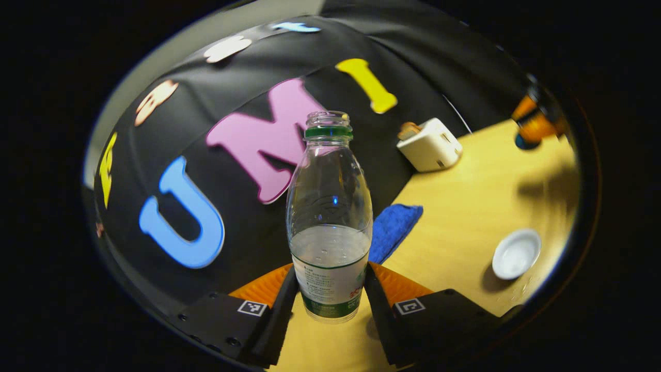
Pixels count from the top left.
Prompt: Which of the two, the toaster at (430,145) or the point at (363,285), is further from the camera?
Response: the toaster at (430,145)

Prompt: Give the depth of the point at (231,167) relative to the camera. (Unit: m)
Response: 0.390 m

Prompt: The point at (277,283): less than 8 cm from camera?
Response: no

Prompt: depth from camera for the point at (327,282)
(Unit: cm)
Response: 9.8 cm

